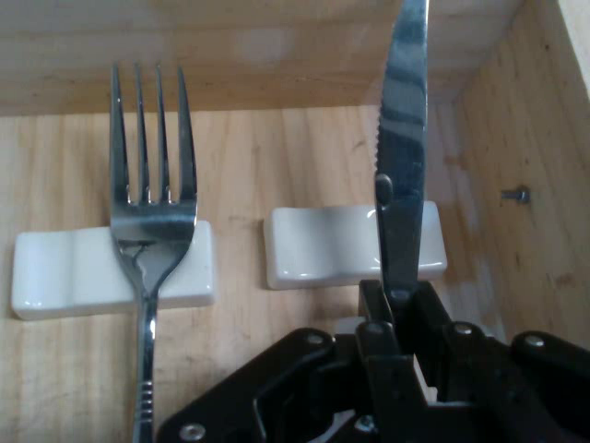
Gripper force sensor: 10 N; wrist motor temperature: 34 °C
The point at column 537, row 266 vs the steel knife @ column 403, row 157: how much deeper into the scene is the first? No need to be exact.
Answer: It's 5 cm farther away.
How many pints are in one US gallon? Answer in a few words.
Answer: Eight pints.
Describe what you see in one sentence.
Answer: A black gripper holds a metal knife upright above a wooden surface with raised wooden sides, where a fork lies across one of two white rests.
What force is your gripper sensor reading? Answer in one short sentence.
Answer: The gripper force sensor reads 10 N.
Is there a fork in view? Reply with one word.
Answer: Yes
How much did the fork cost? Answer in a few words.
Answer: Can't tell from the photo.
